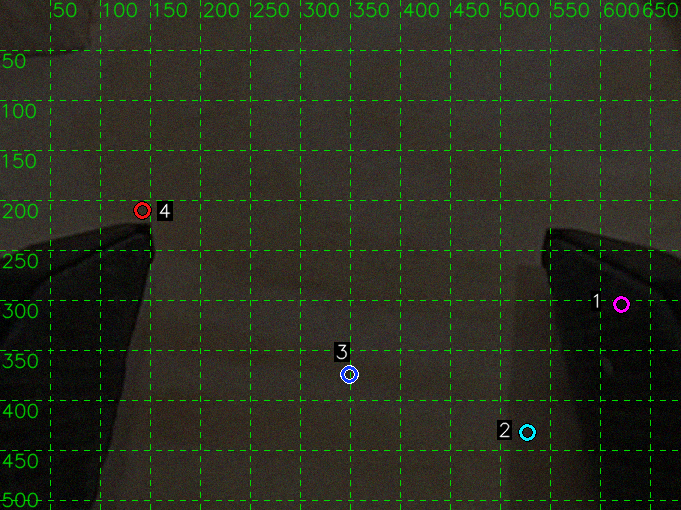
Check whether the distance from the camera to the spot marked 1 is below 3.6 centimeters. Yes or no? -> No
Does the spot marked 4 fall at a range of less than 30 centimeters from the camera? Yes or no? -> Yes
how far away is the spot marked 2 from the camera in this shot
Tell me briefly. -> Roughly 9.4 centimeters from the viewpoint.
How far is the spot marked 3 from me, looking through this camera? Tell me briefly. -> The camera is 10.1 centimeters from the spot marked 3.
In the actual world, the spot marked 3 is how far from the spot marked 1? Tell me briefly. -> Somewhere around 4.1 centimeters.
